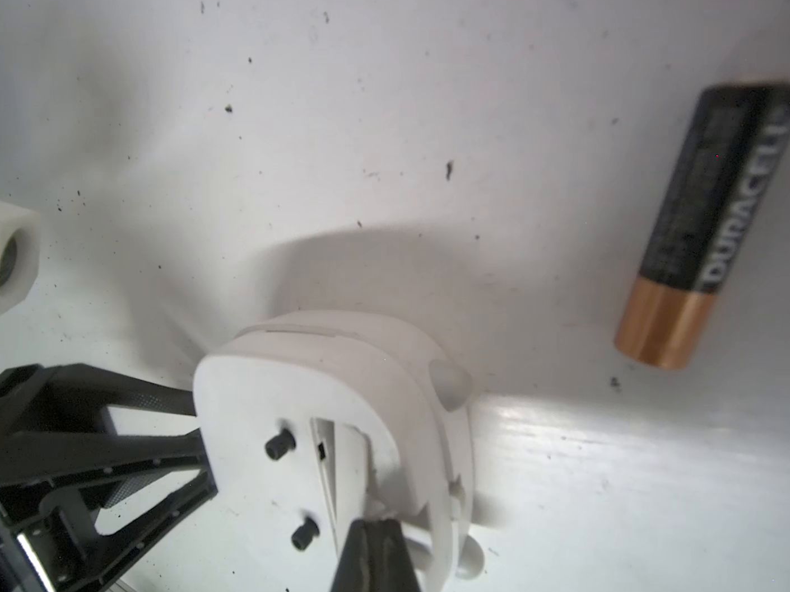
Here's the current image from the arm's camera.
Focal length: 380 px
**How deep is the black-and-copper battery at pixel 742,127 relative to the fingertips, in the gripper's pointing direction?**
Moving straight along its axis, the tool tip reaches the level of the black-and-copper battery at pixel 742,127 after 0.2 inches.

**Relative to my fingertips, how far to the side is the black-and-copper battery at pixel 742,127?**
The lateral offset of the black-and-copper battery at pixel 742,127 from the gripper fingertips is 2.4 inches right.

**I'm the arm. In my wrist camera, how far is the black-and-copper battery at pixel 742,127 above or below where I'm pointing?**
In the tool frame, the up-or-down offset from the tool line to the black-and-copper battery at pixel 742,127 is 3.4 inches up.

